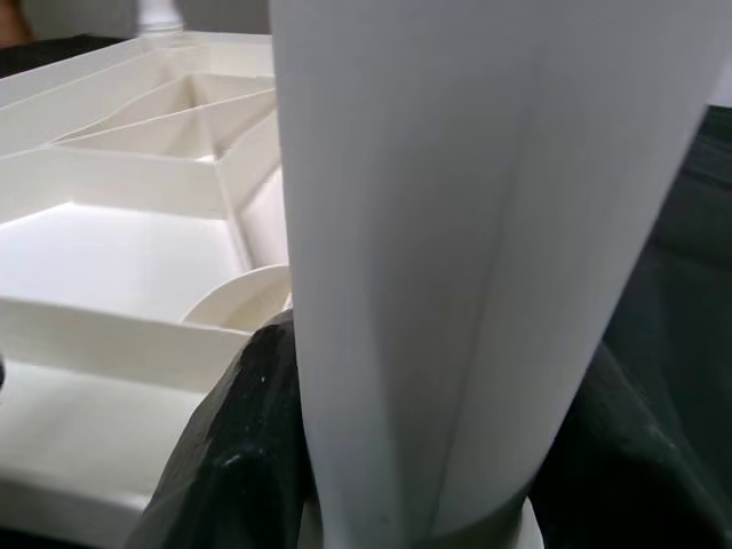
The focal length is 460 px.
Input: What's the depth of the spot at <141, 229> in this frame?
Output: 22.7 cm.
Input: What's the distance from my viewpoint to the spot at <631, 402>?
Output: 5.7 cm.
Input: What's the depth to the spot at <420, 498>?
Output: 5.8 cm.
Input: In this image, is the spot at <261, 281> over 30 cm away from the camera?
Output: No.
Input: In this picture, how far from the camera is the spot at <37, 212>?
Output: 23.9 cm.
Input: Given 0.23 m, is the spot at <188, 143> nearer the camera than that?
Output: No.
